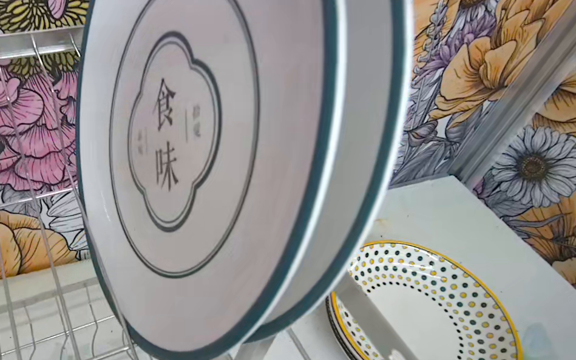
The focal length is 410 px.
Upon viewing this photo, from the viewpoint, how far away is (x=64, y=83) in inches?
13.99

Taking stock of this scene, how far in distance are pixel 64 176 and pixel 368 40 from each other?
0.398m

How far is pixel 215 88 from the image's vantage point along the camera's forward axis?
0.478 feet

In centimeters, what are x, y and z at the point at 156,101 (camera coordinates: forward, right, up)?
(17.3, -5.6, 3.2)

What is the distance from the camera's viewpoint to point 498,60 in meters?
0.737

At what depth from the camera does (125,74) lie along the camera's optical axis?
190 mm

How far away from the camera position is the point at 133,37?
0.604 feet

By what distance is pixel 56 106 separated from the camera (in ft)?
1.188

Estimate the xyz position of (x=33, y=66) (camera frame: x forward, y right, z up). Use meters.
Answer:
(0.330, -0.222, 0.097)

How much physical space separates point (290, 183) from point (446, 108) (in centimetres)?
68.4

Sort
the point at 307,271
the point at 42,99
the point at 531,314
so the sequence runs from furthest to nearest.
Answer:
the point at 531,314, the point at 42,99, the point at 307,271

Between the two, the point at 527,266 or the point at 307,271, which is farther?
the point at 527,266

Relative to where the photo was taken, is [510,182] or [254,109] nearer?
[254,109]

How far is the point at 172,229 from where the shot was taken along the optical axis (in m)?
0.165

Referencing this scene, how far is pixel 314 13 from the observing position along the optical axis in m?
0.108

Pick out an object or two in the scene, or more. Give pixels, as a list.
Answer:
- dish rack [383, 336]

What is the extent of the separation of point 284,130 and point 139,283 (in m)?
0.105
